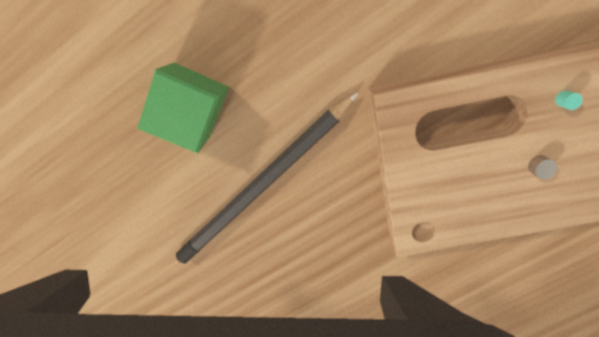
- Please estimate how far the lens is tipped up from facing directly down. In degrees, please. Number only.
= 21
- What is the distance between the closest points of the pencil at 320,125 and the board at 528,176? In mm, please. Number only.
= 5
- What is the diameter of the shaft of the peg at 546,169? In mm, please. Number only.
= 9
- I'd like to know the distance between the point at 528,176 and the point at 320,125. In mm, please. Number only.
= 99
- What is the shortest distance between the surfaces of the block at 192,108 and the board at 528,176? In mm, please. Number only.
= 64
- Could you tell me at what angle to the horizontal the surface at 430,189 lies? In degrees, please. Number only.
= 0
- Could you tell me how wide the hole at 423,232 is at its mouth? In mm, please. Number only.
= 12
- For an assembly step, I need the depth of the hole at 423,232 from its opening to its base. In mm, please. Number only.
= 5
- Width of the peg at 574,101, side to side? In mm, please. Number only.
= 7
